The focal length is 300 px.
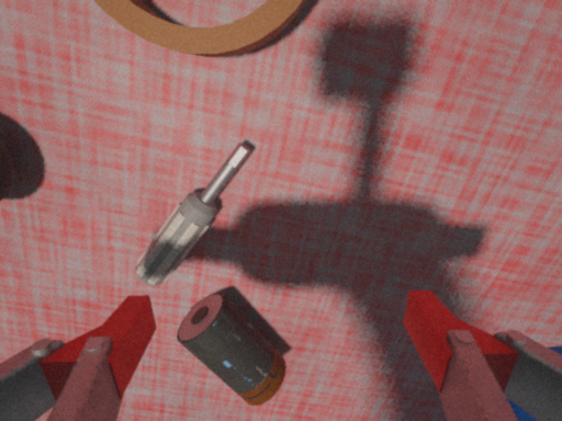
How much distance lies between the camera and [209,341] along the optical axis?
6.10 inches

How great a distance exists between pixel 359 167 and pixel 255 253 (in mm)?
73

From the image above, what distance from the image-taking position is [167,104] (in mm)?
138

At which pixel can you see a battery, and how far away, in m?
(233, 349), 0.161 m

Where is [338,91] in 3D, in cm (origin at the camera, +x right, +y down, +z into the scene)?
(2.6, -5.3, 13.7)

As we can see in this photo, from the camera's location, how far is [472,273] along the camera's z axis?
0.179 metres

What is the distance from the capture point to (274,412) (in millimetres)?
229

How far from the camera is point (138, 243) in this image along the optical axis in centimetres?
16.8

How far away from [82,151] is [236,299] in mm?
114

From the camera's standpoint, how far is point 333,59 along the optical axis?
0.432 feet

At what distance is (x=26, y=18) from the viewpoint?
12.4cm

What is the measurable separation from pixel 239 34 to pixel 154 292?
0.482ft

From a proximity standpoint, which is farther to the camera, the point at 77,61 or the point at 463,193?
the point at 463,193

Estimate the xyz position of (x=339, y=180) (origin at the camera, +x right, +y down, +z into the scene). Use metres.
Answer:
(0.030, -0.015, 0.154)

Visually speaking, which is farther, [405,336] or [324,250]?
[405,336]

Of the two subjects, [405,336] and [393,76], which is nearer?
[393,76]

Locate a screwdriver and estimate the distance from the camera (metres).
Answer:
(186, 225), 0.144 metres

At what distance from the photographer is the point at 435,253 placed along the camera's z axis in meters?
0.173

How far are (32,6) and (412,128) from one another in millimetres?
169
